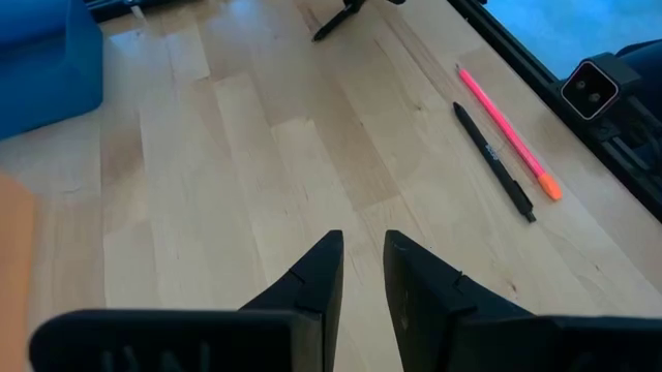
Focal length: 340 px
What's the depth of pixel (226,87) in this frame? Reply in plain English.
The distance from the camera to pixel (226,87) is 410mm.

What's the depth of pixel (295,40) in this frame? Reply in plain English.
The distance from the camera to pixel (295,40) is 441mm.

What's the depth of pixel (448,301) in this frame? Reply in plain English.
The distance from the camera to pixel (448,301) is 62mm.

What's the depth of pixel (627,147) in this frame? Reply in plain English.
The distance from the camera to pixel (627,147) is 317mm.

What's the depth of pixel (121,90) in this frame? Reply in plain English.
The distance from the camera to pixel (121,90) is 425mm.

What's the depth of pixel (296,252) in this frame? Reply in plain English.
The distance from the camera to pixel (296,252) is 300mm.

